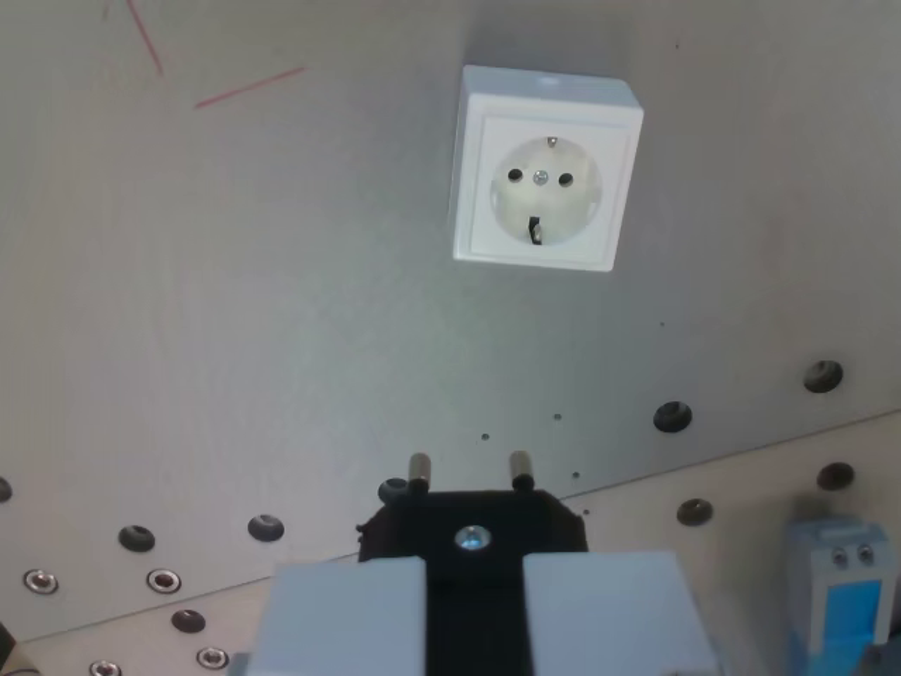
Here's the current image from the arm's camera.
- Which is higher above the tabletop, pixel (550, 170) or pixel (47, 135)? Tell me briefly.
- It's pixel (550, 170).
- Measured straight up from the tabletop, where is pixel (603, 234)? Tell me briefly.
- It's 2.0 in up.
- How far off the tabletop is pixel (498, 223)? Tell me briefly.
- Its height is 2.0 in.
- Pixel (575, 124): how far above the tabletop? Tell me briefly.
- Its height is 2.1 in.
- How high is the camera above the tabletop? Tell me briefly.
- The camera is at 13.5 in.
